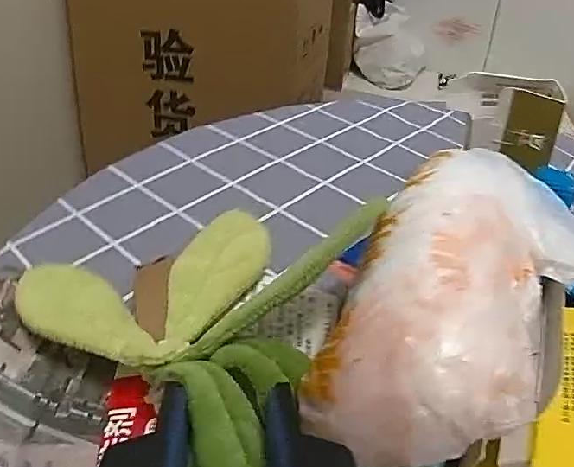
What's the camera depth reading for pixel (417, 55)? Approximately 132.8 centimetres.
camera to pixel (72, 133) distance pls Approximately 106.6 centimetres.
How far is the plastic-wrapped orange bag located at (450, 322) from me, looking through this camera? Approximately 10.6 centimetres.
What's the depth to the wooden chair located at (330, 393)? I'd need a view that shows the wooden chair, and this one doesn't.
